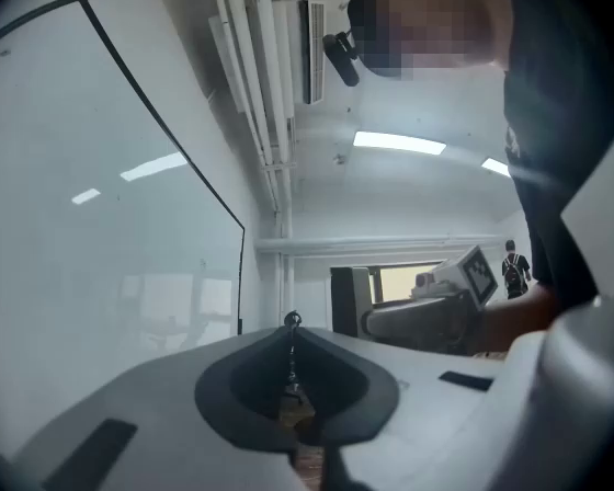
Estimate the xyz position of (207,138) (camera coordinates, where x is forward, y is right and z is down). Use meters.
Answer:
(1.057, -0.783, -0.871)

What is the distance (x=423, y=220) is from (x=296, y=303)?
9.948 ft

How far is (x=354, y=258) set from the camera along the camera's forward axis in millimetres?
2958

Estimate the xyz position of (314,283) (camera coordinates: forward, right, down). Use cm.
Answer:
(272.3, 12.3, 63.2)

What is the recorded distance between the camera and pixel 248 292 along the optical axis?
81.36 inches

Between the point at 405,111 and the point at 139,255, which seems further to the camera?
the point at 405,111

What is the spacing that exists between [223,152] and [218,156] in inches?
4.36

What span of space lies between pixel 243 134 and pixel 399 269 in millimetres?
3552

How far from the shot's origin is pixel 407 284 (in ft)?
10.039

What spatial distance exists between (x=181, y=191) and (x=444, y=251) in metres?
4.487

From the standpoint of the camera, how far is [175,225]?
433 mm

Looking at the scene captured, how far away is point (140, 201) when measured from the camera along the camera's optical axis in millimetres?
292

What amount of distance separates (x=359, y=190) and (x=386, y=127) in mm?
1346

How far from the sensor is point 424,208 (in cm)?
322.0

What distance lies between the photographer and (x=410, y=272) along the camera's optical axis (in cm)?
313.2

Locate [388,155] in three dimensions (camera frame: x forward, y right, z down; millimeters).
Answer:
(2495, 1412, -1532)

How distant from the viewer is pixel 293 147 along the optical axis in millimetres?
2110

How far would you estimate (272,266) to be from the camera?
2738mm

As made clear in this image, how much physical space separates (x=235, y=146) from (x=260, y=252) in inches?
63.29

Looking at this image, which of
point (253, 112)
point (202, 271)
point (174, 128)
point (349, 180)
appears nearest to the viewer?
point (202, 271)

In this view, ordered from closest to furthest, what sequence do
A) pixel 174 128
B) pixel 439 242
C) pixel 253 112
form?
pixel 174 128 → pixel 253 112 → pixel 439 242

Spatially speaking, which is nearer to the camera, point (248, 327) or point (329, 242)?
point (248, 327)

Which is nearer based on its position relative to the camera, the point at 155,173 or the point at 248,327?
the point at 155,173
